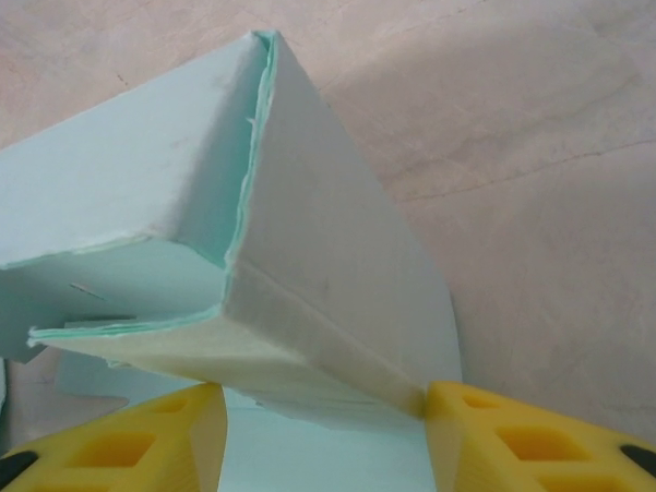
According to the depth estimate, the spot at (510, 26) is 15.4 centimetres from the camera.
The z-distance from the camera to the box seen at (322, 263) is 6.8 centimetres.
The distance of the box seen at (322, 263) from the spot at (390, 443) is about 9.1 centimetres.
